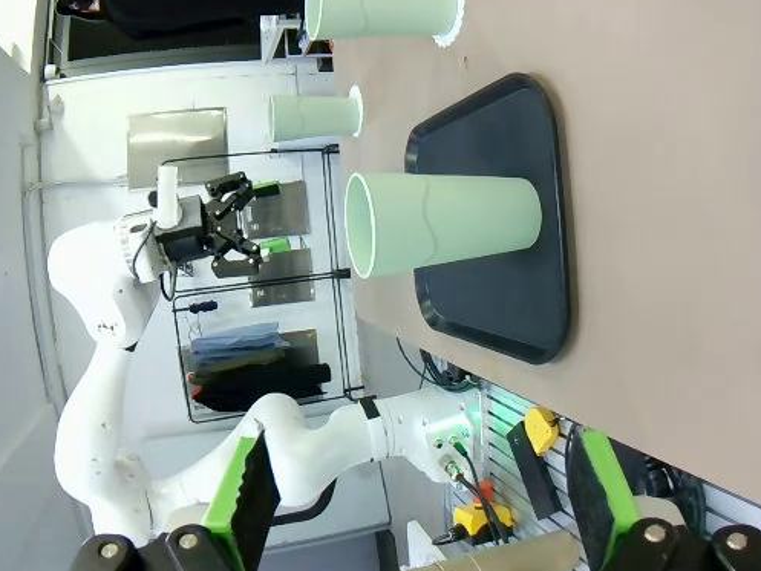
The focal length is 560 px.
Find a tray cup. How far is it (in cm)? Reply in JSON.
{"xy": [438, 225], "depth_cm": 43.7}
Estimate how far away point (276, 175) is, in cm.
414.7
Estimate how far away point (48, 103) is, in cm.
342.1
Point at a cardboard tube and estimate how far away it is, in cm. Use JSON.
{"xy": [493, 570], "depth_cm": 66.8}
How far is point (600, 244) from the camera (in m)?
0.41
